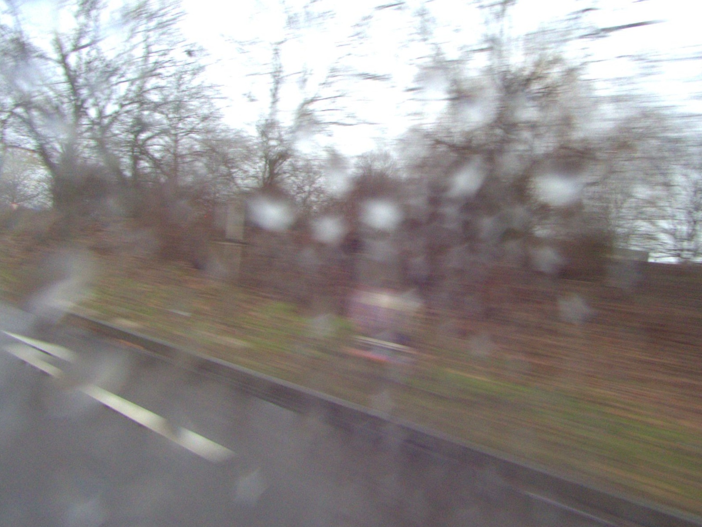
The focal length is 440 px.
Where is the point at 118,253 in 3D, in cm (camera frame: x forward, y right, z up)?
(1579, -798, 31)

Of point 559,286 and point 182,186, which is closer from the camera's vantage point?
point 559,286

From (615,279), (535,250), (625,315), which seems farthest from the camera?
(535,250)

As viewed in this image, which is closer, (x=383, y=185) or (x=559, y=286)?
(x=559, y=286)

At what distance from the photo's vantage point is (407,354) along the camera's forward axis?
7.03 metres

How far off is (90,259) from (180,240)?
3.04 metres

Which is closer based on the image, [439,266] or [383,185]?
[439,266]

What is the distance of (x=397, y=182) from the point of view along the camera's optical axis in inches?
456

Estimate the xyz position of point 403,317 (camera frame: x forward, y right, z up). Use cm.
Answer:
(572, 70, -69)

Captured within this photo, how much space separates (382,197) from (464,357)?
642 cm

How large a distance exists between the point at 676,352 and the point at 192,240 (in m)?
12.0

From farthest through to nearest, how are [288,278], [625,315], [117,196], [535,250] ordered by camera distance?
[117,196]
[288,278]
[535,250]
[625,315]

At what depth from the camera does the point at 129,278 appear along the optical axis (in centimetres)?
1302

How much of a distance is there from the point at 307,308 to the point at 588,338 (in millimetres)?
5421

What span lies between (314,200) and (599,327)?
8.49 meters

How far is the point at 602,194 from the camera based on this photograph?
872 cm

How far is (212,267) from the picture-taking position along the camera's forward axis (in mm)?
13244

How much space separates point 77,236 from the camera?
1904 cm

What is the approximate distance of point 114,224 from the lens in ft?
67.6

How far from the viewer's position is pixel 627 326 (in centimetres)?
705

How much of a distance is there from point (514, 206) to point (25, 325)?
9816mm

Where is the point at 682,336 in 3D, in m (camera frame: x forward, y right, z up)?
(6.65, 5.32, -1.13)

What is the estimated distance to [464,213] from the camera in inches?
416
